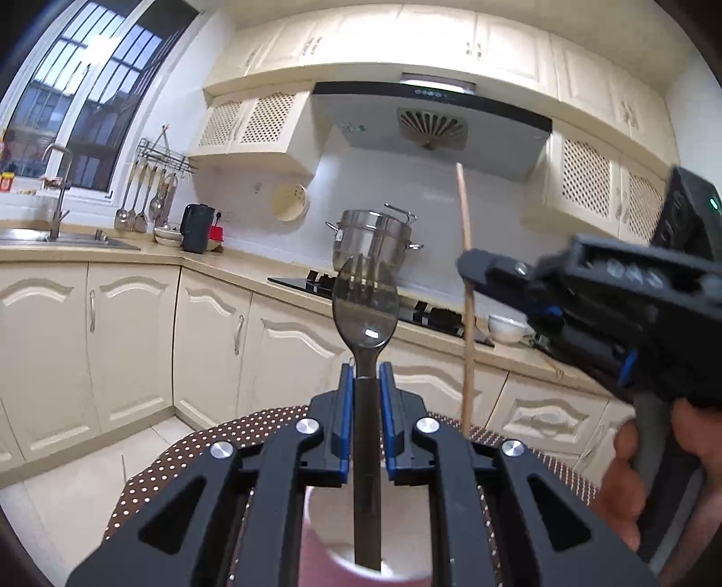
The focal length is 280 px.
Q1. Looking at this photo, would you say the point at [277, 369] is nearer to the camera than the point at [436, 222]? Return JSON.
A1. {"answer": true}

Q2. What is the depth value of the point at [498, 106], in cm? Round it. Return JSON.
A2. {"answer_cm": 66}

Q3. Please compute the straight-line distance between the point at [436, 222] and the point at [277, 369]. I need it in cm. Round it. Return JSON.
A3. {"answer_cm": 93}

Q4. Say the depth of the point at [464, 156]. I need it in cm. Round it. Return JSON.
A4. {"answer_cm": 109}

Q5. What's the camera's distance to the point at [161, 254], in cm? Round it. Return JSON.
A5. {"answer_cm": 83}

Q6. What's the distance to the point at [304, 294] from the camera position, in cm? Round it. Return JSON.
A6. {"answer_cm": 82}

